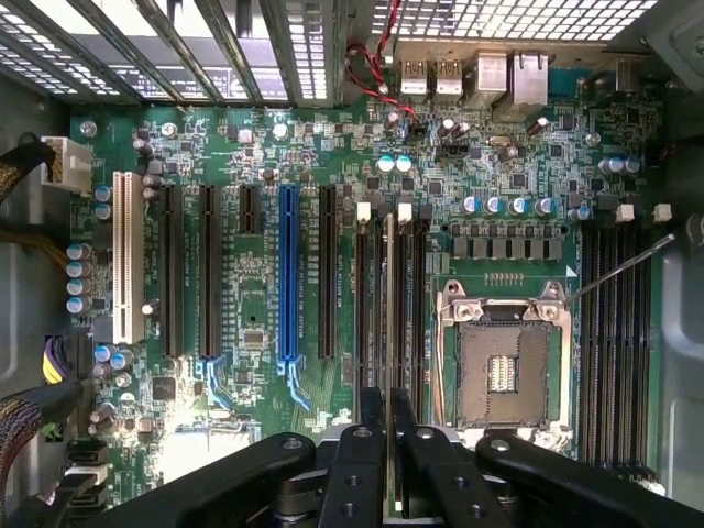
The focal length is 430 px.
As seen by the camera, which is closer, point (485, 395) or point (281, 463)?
point (281, 463)

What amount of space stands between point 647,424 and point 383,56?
0.240 m

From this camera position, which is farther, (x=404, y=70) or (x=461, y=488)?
(x=404, y=70)

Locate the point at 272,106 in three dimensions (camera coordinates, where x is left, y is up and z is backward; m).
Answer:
(0.042, 0.086, -0.228)

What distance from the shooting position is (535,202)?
234 mm

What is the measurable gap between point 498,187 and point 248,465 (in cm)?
19.6

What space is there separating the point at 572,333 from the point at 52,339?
26.5 centimetres

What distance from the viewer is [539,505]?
0.299 ft

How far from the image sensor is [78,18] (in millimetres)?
145

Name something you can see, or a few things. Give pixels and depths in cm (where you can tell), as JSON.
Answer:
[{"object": "open processor socket", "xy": [501, 369], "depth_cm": 23.5}, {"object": "green motherboard", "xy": [254, 364], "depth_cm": 23.1}, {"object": "ram", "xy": [387, 319]}]

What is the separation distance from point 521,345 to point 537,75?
0.450 ft

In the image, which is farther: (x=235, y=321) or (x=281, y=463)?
(x=235, y=321)

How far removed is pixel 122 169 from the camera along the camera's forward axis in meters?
0.226

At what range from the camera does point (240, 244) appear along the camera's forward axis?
230mm

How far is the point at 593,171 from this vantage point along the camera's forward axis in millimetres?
236

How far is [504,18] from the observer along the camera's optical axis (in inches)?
6.96

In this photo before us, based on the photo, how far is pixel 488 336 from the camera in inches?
9.18

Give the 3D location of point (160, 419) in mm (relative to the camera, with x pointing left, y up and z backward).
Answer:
(102, -80, -229)
